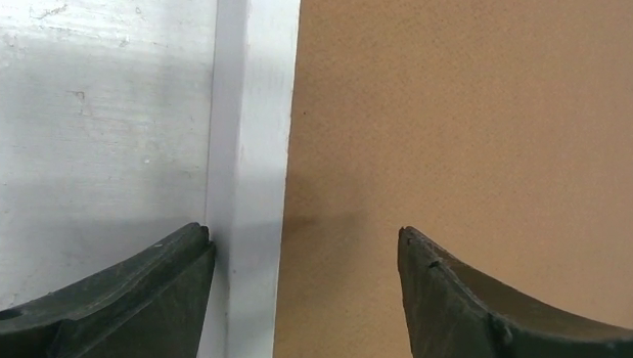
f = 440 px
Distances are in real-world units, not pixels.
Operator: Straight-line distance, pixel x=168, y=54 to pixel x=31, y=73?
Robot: 1.5 inches
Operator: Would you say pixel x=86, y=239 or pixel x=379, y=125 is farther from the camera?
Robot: Pixel x=379, y=125
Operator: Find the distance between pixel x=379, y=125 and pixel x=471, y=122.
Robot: 2.1 inches
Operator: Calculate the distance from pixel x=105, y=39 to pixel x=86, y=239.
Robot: 2.4 inches
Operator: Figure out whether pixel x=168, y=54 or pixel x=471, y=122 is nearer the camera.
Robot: Pixel x=168, y=54
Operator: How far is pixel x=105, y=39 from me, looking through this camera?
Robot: 5.2 inches
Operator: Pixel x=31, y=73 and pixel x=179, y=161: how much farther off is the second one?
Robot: 1.0 inches
